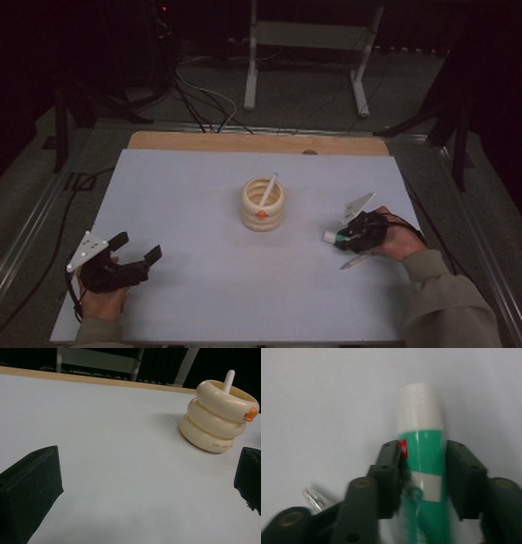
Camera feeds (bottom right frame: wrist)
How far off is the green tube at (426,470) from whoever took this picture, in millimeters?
80mm
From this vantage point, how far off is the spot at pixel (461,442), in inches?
4in
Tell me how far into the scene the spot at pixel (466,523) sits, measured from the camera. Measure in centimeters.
9cm
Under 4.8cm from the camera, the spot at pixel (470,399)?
No
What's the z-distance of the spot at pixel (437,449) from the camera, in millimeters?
81mm
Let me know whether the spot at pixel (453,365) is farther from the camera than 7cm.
Yes
